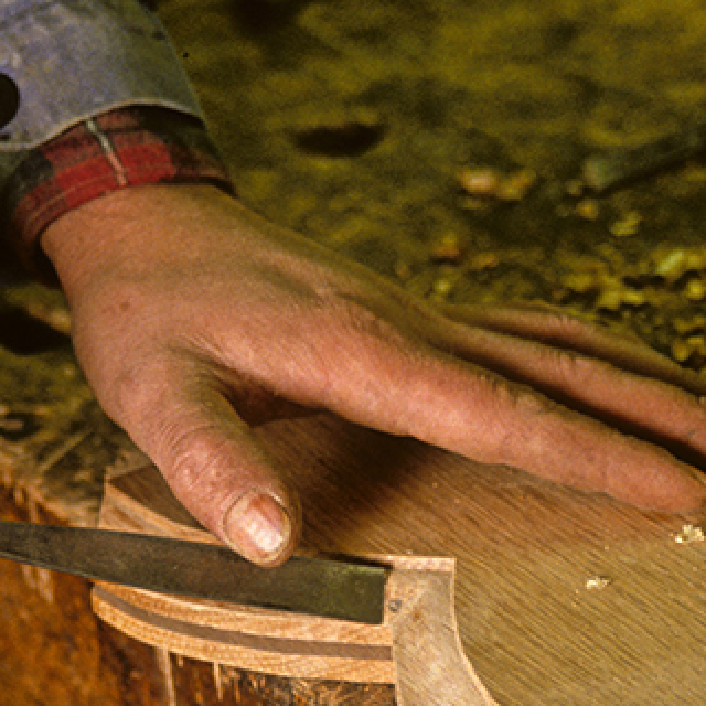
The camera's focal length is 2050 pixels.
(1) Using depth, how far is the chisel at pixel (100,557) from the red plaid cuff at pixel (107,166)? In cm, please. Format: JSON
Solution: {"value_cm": 15}
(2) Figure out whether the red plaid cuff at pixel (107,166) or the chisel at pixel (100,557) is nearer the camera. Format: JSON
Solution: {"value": "chisel"}
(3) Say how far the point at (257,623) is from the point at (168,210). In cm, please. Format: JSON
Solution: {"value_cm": 14}
